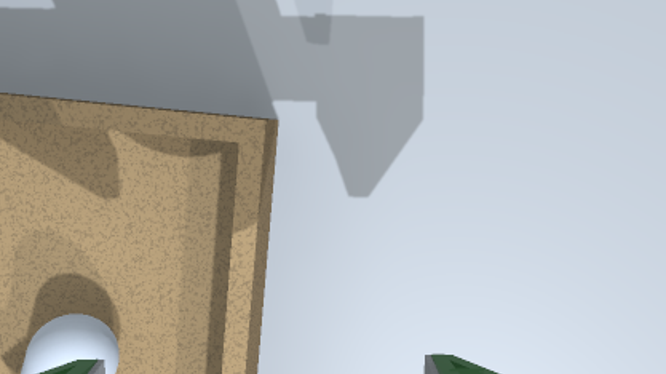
<question>Let me know the depth of the bulb at (71, 346).
(A) 176 millimetres
(B) 109 millimetres</question>
<answer>A</answer>
<question>depth from camera for the tray at (34, 246)
(A) 120 millimetres
(B) 196 millimetres</question>
<answer>B</answer>
<question>Depth reading at pixel (184, 222)?
(A) 480 millimetres
(B) 306 millimetres
(C) 755 millimetres
(D) 195 millimetres</question>
<answer>D</answer>
<question>Along the viewing direction, how far away is pixel (473, 235)?
(A) 197 millimetres
(B) 131 millimetres</question>
<answer>A</answer>
<question>Could you estimate how far pixel (646, 302) is from the camera?
(A) 76 millimetres
(B) 199 millimetres
(C) 123 millimetres</question>
<answer>B</answer>
<question>How far is pixel (98, 189) from where the picture was taken?
(A) 74 millimetres
(B) 120 millimetres
(C) 45 millimetres
(D) 194 millimetres</question>
<answer>D</answer>
<question>What distance separates pixel (269, 269) from the camera?
(A) 199 millimetres
(B) 97 millimetres</question>
<answer>A</answer>
<question>what depth is pixel (503, 130) at
(A) 61 millimetres
(B) 193 millimetres
(C) 108 millimetres
(D) 34 millimetres</question>
<answer>B</answer>
